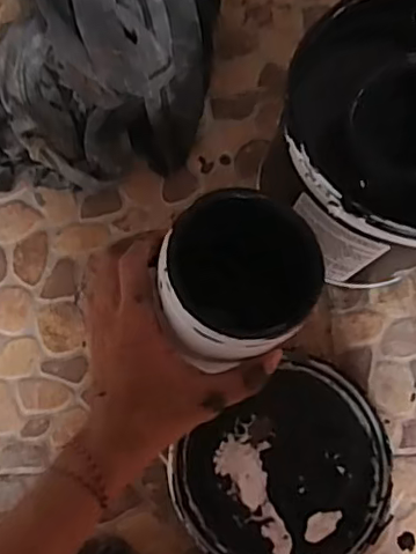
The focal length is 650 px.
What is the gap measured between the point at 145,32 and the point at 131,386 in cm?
29.3

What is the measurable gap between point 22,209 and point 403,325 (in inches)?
13.81

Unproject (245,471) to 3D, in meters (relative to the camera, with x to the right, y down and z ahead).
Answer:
(0.029, 0.158, 0.543)

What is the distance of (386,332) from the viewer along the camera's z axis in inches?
22.65

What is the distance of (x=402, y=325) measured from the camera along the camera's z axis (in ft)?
1.895

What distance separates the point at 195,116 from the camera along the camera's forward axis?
57.6cm

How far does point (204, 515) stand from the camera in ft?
1.739

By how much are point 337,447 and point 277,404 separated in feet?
0.193

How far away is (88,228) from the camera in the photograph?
0.574 m

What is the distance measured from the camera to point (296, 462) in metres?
0.547

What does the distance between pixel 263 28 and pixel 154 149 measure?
6.56 inches

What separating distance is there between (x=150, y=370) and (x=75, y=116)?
0.879 feet

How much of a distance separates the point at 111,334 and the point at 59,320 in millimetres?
163

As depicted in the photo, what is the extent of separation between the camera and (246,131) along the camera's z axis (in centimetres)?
60.2

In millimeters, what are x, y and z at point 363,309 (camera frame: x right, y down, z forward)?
(134, 27, 578)

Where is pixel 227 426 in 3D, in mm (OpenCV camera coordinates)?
(15, 123, 547)

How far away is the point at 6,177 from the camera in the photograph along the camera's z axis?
561 millimetres

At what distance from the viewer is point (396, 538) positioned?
541mm
